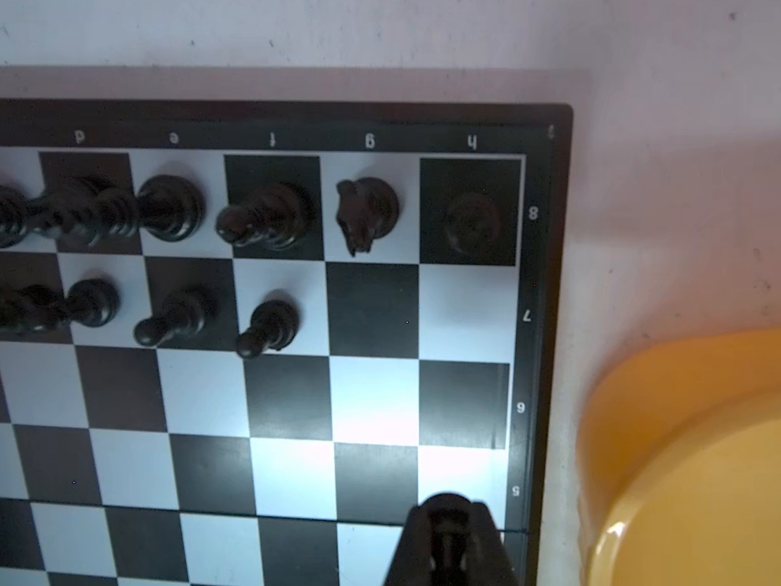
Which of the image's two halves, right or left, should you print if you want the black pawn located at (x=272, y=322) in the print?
Left.
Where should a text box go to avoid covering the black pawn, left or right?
Right.
